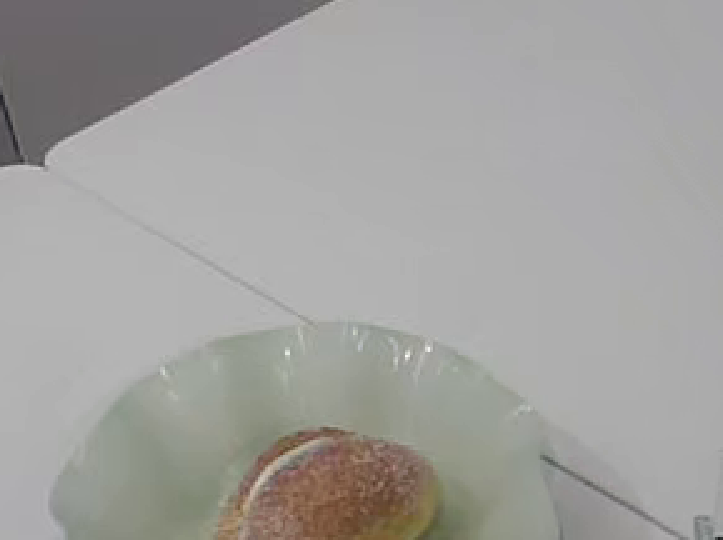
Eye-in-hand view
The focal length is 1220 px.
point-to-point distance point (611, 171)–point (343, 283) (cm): 20.2
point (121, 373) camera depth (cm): 68.7
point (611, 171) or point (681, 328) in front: point (681, 328)
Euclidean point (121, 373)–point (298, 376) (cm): 13.0
